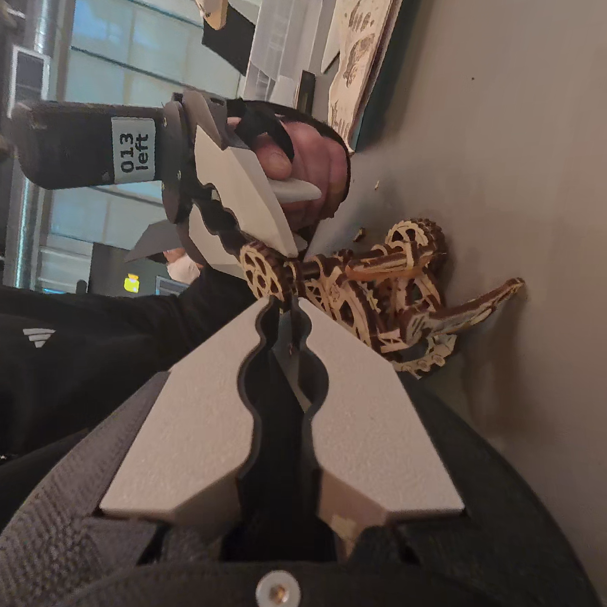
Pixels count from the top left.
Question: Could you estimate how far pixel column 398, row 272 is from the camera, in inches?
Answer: 6.1 in.

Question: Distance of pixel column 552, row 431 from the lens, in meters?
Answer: 0.118 m.

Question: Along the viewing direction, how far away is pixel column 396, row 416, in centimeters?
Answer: 8.1 cm.

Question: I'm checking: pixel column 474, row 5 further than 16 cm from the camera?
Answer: Yes.

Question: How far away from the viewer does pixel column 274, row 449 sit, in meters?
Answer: 0.303 m.

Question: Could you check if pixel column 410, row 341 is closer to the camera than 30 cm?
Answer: Yes.

